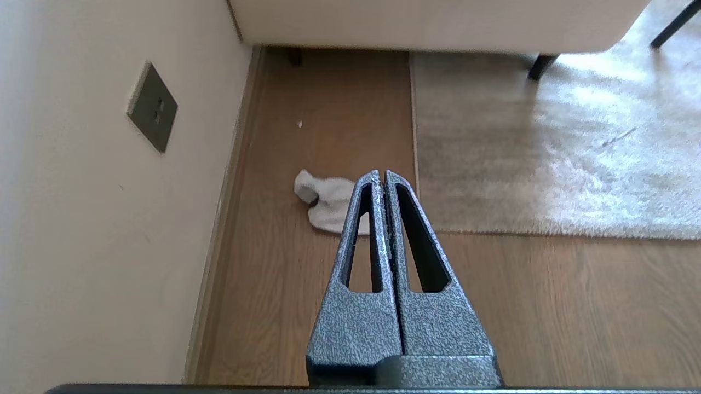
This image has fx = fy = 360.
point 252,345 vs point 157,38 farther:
point 252,345
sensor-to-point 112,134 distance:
38.2 cm
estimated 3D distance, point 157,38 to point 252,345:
53.5 cm
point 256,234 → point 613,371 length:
74.7 cm
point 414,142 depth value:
87.0 cm
